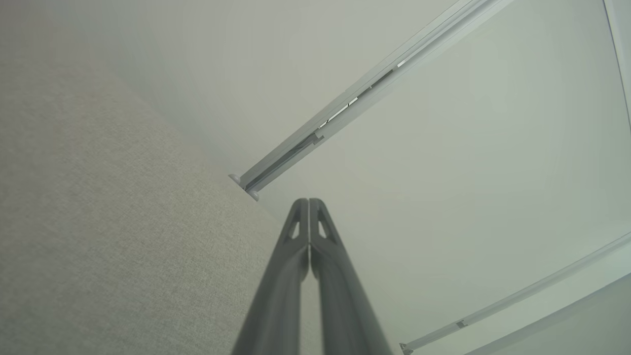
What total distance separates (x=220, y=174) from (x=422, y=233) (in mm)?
707

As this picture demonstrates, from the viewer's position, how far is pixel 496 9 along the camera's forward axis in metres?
0.579

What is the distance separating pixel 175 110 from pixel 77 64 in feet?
1.160

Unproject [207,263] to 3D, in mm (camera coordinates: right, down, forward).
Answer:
(-111, 88, 247)

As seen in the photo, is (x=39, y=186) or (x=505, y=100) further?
(x=505, y=100)

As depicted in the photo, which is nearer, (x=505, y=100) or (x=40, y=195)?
(x=40, y=195)

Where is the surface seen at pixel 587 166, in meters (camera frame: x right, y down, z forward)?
(0.868, -0.036, 0.764)

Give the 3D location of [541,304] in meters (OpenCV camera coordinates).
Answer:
(0.928, 0.521, 0.968)

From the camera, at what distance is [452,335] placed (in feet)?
3.494

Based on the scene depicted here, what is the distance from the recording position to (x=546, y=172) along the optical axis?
767 mm

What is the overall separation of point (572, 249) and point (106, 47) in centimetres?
160.8

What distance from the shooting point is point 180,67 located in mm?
590

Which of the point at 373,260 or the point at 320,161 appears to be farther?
the point at 373,260

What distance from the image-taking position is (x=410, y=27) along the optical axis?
58.6 centimetres

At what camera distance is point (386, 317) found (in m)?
1.007

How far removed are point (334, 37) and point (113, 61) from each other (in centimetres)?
52.2

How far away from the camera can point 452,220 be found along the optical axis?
825 millimetres

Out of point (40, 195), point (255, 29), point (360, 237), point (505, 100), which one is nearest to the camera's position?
point (40, 195)

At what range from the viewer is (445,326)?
3.431 ft

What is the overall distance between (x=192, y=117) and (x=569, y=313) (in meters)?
1.512

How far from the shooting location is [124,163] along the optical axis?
24.4 cm

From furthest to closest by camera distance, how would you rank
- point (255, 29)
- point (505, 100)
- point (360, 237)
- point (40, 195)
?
1. point (360, 237)
2. point (505, 100)
3. point (255, 29)
4. point (40, 195)

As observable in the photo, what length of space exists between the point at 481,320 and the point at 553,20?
1103mm
